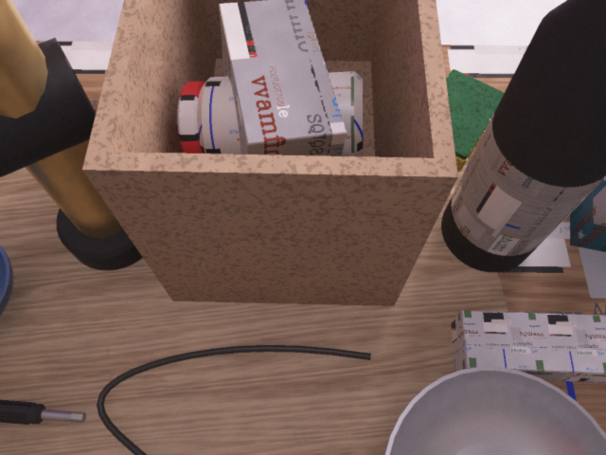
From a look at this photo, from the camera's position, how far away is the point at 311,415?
0.436 meters

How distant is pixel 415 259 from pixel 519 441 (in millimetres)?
179

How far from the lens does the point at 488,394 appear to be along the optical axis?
42.5 centimetres

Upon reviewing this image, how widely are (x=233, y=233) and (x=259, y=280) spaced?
0.283ft

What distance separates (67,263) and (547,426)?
0.438 metres

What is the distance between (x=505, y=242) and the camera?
435 millimetres

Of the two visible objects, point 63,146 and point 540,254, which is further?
point 540,254

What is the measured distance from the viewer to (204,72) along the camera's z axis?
543 mm

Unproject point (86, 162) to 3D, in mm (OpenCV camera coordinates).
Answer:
(-116, -35, 285)

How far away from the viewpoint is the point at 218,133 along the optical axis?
0.387 meters

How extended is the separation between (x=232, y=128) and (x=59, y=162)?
0.399 ft

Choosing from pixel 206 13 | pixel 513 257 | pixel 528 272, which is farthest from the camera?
pixel 206 13

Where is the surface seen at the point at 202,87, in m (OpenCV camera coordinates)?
(-0.076, -0.106, 0.402)

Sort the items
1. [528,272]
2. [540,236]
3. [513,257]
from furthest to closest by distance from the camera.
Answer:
[528,272]
[513,257]
[540,236]

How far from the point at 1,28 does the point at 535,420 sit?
451mm

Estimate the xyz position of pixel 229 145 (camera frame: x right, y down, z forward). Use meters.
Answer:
(-0.054, -0.061, 0.391)

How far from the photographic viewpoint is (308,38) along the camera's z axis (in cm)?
38.2

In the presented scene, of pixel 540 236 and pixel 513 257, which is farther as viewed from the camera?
pixel 513 257

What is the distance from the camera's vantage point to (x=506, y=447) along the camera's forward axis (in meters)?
0.421

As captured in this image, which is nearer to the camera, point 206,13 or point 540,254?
point 540,254

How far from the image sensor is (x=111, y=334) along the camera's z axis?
466 millimetres

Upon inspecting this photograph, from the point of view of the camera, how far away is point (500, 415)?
427mm

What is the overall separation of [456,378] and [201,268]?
215mm
